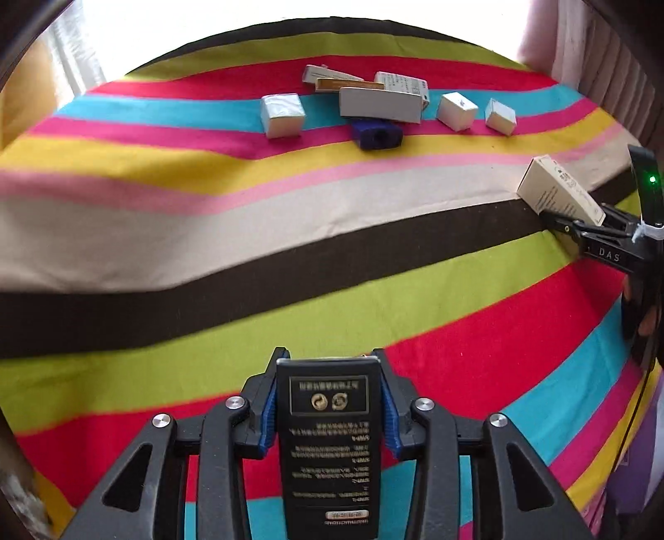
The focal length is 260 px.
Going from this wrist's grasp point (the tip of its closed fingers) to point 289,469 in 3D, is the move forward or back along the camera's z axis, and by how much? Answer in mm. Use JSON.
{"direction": "back", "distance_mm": 55}

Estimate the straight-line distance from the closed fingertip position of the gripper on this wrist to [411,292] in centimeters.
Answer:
5.5

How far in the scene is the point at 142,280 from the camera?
133 mm

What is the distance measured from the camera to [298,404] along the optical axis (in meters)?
0.08

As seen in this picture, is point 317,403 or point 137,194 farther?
point 137,194

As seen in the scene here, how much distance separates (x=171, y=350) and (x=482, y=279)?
191 millimetres

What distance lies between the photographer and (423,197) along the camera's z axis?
173 millimetres

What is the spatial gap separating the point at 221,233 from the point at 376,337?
0.397ft

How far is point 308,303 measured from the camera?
136mm

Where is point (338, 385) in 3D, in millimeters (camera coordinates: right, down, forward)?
(4, 36, 86)

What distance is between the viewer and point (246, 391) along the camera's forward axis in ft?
0.29

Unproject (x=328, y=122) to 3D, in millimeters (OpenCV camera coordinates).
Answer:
(0, -164, 225)

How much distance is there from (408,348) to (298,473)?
0.08m

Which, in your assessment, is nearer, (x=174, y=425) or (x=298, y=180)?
(x=174, y=425)

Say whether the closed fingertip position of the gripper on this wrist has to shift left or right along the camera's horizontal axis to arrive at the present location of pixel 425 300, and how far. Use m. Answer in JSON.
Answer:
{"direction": "right", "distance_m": 0.053}

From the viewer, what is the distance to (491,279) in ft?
0.45

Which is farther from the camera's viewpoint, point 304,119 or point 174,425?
point 304,119

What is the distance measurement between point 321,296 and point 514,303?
12.1cm

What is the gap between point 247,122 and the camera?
208 mm

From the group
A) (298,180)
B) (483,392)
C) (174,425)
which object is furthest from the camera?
(298,180)

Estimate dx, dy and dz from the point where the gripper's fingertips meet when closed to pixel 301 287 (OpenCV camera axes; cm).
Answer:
(-1.5, -3.3, 1.0)

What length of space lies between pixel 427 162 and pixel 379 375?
19.0 centimetres

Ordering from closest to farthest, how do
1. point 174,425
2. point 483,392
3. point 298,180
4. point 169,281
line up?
point 174,425 → point 483,392 → point 169,281 → point 298,180

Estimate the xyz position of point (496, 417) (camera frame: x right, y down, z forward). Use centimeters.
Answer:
(5.7, 4.6, 6.4)

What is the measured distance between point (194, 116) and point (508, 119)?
0.36 meters

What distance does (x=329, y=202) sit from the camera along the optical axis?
172 millimetres

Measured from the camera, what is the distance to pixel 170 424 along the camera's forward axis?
2.45 inches
